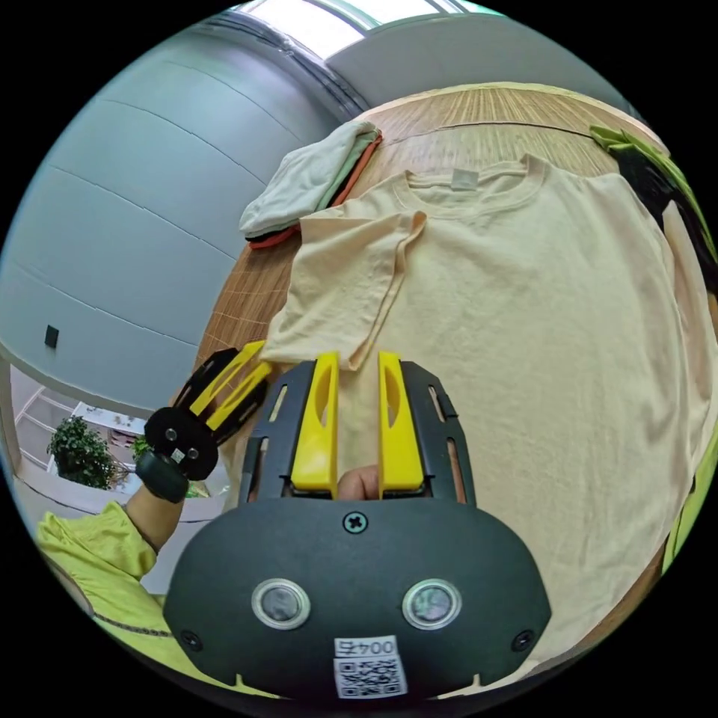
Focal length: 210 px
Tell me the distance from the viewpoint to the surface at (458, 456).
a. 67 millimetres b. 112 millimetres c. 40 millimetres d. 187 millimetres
a. 67 millimetres
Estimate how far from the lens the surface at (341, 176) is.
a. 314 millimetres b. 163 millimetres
a. 314 millimetres
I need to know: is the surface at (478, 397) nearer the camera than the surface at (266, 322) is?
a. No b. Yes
b. Yes
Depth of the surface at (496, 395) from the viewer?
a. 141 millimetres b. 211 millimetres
a. 141 millimetres
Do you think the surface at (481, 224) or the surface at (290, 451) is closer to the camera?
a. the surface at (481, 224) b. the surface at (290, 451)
b. the surface at (290, 451)
